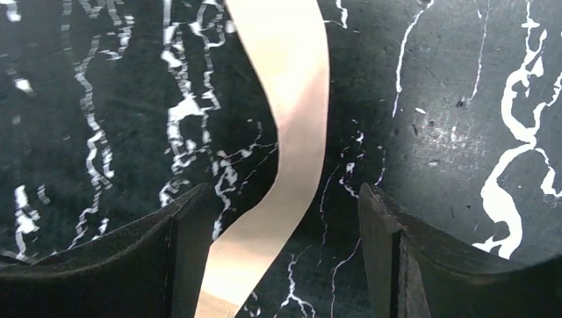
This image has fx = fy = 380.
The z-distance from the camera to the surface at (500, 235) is 0.157 m.
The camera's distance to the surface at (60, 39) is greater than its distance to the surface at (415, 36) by 0.026 m.
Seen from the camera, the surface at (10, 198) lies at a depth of 0.197 m.
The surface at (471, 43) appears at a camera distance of 0.132 m.
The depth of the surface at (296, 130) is 0.156 m.
